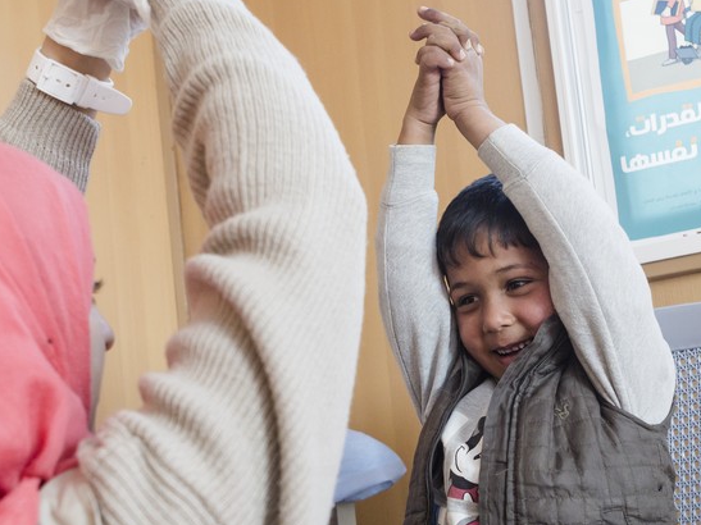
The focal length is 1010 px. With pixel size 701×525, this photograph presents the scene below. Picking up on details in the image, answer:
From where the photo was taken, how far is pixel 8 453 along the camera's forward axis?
0.47 metres

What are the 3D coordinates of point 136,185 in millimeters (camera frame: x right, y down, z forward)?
(-425, -153, 2087)

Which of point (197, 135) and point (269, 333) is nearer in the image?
point (269, 333)

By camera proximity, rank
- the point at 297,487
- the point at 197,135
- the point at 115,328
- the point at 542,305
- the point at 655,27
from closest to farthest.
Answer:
1. the point at 297,487
2. the point at 197,135
3. the point at 542,305
4. the point at 655,27
5. the point at 115,328

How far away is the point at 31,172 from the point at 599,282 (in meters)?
0.61

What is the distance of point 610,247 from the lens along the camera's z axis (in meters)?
1.02

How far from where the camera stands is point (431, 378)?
1.18 m

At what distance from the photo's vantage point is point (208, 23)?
612mm

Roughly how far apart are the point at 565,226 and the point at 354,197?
20.4 inches

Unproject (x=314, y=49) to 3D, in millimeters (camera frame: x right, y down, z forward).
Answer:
(-65, -401, 1959)

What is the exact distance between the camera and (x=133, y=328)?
6.58 feet

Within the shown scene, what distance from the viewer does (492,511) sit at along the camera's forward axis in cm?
96

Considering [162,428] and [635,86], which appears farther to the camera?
[635,86]

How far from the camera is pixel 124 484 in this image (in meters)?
0.46

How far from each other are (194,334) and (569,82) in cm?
122

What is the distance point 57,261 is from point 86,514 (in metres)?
0.15

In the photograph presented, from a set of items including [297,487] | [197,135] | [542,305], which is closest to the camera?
[297,487]

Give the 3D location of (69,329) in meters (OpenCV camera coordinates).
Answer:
(-0.15, 0.04, 0.57)

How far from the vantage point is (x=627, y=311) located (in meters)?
1.00

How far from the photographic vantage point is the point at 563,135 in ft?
5.22

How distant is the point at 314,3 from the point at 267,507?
1606 millimetres

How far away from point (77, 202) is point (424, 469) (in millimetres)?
581

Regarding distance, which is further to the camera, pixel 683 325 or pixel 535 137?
pixel 535 137
